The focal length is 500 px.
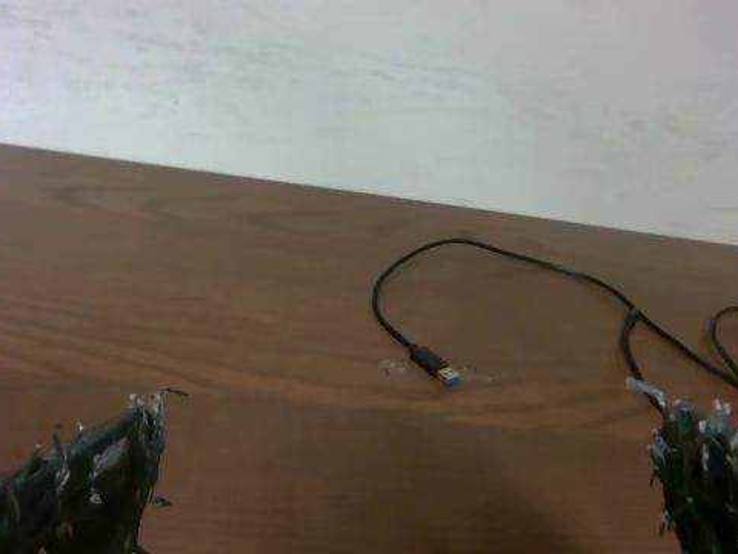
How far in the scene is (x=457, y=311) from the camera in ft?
1.42

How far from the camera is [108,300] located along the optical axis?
39.1cm

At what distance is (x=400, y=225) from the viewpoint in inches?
22.01

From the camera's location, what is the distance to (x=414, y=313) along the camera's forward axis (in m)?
0.42

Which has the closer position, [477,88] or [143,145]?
[477,88]

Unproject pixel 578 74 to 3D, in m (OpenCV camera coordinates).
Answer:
(0.231, -0.222, 0.532)

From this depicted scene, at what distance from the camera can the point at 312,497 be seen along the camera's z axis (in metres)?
0.27

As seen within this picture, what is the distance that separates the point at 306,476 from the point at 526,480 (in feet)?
0.42

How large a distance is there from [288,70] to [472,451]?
44.4 centimetres

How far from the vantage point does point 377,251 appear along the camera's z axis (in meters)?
0.50

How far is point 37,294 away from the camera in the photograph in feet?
1.27

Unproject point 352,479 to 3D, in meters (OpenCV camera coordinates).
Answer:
(-0.009, 0.114, 0.282)

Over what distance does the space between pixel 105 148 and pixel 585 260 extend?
0.58 meters

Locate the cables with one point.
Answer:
(428, 360)

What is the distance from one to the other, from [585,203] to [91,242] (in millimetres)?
543

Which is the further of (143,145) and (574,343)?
(143,145)

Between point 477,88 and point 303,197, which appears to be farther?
point 303,197

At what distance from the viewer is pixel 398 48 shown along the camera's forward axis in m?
0.53
